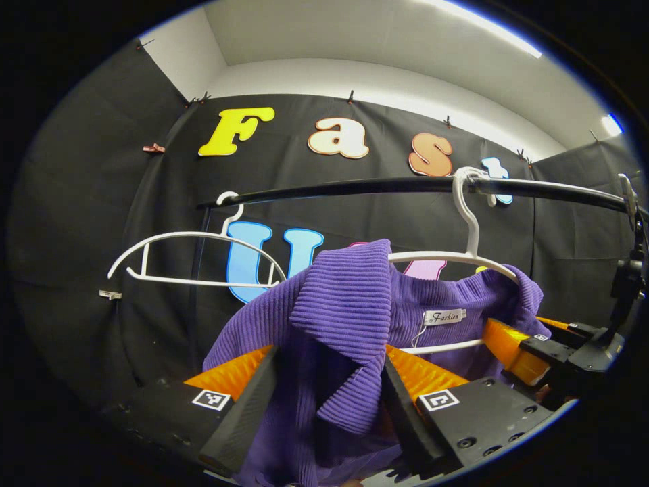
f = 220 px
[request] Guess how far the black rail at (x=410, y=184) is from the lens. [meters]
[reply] roughly 0.195m
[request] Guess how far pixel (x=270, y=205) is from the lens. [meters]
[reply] roughly 0.729m
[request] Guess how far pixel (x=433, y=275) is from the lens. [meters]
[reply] roughly 0.662m
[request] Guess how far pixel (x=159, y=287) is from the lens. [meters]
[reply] roughly 0.680m
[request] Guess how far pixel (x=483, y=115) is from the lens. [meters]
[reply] roughly 0.960m
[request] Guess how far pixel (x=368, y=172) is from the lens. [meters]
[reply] roughly 0.751m
